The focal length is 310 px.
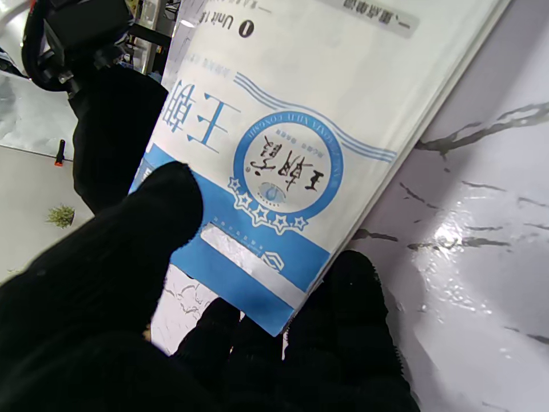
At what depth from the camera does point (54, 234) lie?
2.490ft

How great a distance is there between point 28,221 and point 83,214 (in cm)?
13.5

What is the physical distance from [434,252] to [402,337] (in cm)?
3.4

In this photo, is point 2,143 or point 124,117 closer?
point 124,117

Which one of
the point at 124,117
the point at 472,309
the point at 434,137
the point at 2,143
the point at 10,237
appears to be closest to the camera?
the point at 472,309

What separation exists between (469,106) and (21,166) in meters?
1.168

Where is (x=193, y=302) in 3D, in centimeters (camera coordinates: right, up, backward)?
(-8.0, -9.5, -30.1)

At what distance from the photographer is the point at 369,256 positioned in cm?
13.9

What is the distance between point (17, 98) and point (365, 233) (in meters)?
2.994

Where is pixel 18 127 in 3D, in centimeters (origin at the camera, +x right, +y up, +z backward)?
(-166.7, 51.0, -192.3)

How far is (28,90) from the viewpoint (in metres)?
2.384

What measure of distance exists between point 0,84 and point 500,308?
3.281 metres

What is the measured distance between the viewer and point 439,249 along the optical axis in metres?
0.113

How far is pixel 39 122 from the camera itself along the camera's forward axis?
2.054 m

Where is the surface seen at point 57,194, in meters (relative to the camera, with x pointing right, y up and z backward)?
(-0.645, 0.033, -0.883)

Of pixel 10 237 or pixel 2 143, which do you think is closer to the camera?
pixel 10 237

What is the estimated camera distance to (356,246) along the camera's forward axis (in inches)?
5.71

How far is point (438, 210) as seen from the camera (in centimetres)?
11.6

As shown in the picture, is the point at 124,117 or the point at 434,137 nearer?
the point at 434,137

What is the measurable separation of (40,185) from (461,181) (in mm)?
1086

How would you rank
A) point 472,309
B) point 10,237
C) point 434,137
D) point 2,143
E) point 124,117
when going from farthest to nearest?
point 2,143 > point 10,237 > point 124,117 > point 434,137 > point 472,309

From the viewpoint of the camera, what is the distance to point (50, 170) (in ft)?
3.125

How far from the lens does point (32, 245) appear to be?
27.54 inches
